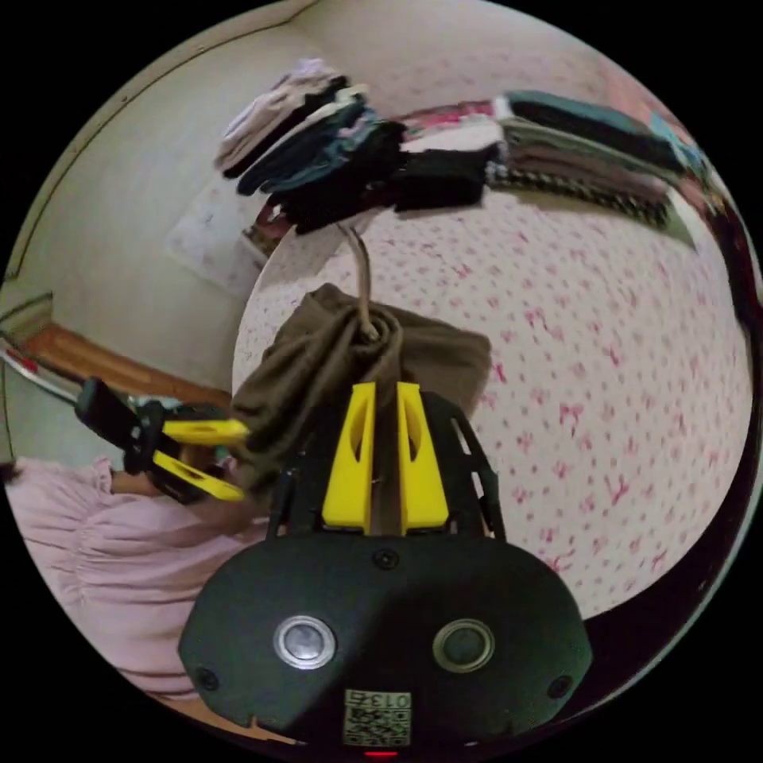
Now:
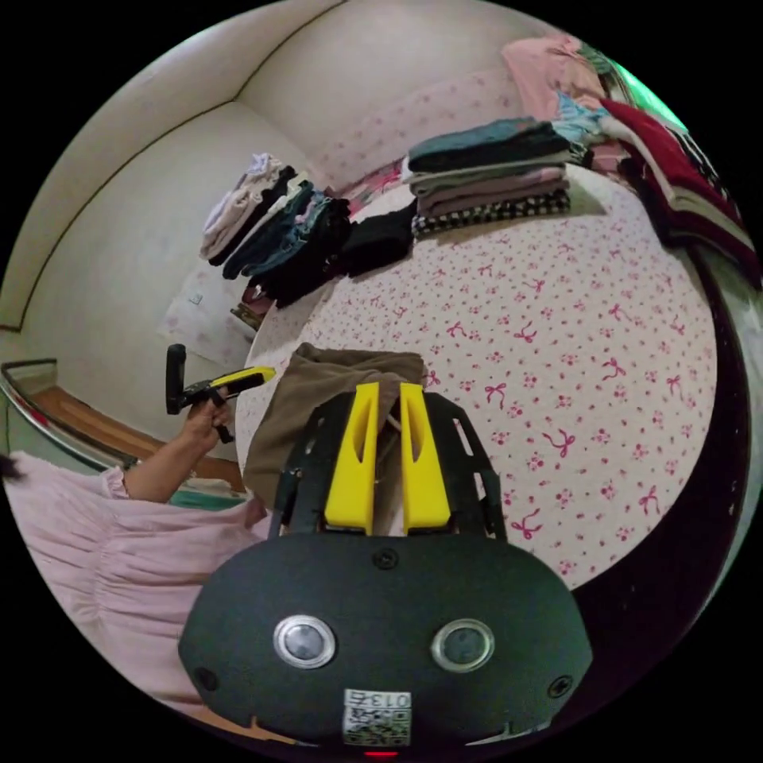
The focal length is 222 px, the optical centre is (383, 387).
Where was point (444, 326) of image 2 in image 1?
[522, 307]
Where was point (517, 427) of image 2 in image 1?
[582, 465]
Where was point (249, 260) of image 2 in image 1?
[272, 174]
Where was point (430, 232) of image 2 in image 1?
[509, 185]
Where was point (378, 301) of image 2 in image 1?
[433, 250]
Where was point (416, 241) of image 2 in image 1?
[489, 190]
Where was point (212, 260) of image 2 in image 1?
[227, 172]
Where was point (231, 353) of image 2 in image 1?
[237, 278]
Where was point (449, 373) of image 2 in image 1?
[519, 374]
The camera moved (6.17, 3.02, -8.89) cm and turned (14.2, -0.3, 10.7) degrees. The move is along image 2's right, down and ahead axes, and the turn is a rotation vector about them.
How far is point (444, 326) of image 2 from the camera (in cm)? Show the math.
Match in image 1: (522, 307)
Lens distortion: too large to triangulate
Depth ≈ 35.1 cm
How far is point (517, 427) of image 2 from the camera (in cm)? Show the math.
Match in image 1: (582, 465)
Lens distortion: too large to triangulate
Depth ≈ 23.2 cm
